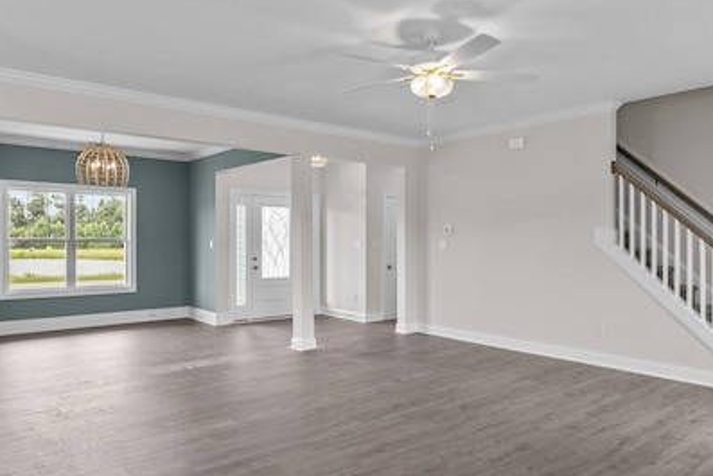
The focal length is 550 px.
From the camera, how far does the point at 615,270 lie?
17.8 ft

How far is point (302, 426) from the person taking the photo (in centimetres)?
394

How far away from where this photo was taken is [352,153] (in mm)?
6961

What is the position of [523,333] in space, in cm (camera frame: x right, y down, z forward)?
(197, 111, 631)

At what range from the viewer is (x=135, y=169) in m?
8.94

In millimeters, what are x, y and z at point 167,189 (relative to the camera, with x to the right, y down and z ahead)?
(-3054, -798, 9284)

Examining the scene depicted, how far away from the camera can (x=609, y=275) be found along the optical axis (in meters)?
5.47

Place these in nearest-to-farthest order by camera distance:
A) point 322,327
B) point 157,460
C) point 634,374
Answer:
point 157,460 < point 634,374 < point 322,327

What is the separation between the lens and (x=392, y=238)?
941 cm

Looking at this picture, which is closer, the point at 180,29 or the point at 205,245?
the point at 180,29

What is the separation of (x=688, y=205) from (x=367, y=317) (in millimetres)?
4959

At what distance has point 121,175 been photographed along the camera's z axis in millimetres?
6456

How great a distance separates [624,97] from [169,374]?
526cm

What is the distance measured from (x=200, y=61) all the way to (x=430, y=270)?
4316mm

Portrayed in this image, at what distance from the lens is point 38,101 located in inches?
192

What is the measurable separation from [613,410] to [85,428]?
387cm

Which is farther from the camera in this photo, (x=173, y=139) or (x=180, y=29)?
(x=173, y=139)

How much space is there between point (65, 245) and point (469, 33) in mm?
7125

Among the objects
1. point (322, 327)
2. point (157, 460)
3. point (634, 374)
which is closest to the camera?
point (157, 460)

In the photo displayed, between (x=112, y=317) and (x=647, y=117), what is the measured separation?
7.97m

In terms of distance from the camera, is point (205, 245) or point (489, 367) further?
point (205, 245)

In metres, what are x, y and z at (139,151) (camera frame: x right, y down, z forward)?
(-3.35, -1.35, 8.86)

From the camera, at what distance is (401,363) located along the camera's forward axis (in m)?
5.82
